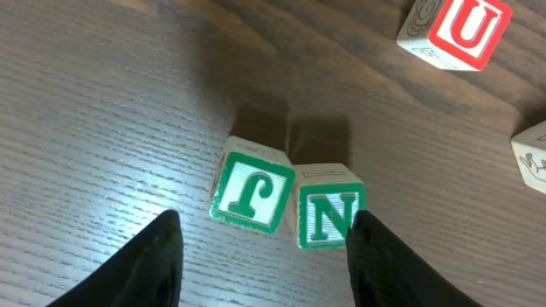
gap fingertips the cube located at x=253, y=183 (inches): 2.4
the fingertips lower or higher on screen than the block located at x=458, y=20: lower
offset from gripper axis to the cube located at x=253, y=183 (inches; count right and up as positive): -0.1, -1.1
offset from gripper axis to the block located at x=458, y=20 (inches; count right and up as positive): 3.3, 1.2
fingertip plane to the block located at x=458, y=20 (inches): 3.5
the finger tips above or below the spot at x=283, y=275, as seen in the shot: above
